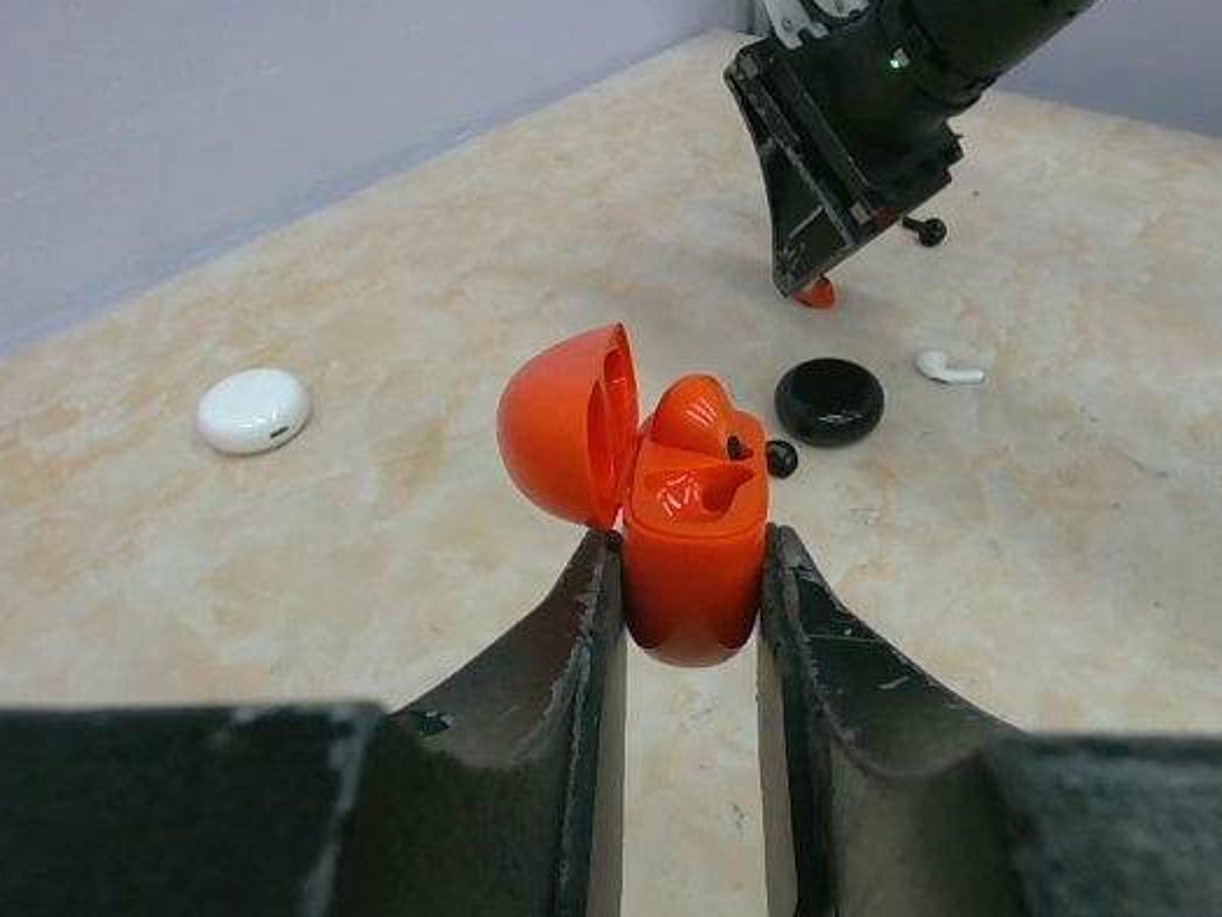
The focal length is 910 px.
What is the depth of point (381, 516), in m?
0.388
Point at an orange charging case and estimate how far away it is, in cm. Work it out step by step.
Pixel: (684, 472)
Edge pixels: (556, 346), (757, 609)
Size in the image = √((757 - 556)² + (609 - 346)²) = 331 px
Real size ≈ 4.7 cm
Depth = focal length · real size / size in the image = 910 · 4.7 / 331 = 12.9 cm
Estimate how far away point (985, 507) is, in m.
0.375
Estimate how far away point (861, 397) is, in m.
0.404
